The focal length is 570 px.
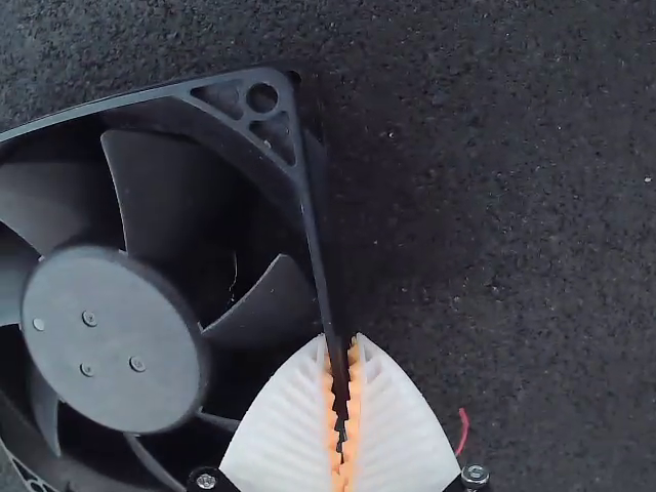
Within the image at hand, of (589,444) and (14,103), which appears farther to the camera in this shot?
(589,444)

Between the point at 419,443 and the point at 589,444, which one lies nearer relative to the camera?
the point at 419,443

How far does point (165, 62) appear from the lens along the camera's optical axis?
0.355 ft

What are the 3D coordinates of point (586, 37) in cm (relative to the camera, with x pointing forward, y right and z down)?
(10.0, 5.3, -4.7)

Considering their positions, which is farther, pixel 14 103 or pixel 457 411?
pixel 457 411

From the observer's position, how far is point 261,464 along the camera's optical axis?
0.106m

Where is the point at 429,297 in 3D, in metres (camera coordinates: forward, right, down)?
(0.124, 0.021, 0.009)

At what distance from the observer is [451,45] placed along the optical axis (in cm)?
10.4

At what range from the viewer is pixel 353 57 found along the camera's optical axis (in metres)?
0.106

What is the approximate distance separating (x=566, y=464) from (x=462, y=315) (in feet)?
0.207

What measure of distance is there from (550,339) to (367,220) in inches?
2.11

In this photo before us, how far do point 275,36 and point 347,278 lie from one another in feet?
0.178

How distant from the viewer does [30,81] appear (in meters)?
0.110

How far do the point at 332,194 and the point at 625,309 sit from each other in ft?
0.253

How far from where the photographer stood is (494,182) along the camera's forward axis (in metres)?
0.114

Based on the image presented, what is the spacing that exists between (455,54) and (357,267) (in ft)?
0.165

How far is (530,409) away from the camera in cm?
13.4

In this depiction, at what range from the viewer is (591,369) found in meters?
0.129

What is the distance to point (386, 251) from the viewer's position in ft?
0.397

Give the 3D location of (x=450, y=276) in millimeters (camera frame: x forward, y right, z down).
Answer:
(122, 25, 4)

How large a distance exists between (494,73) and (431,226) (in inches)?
1.40
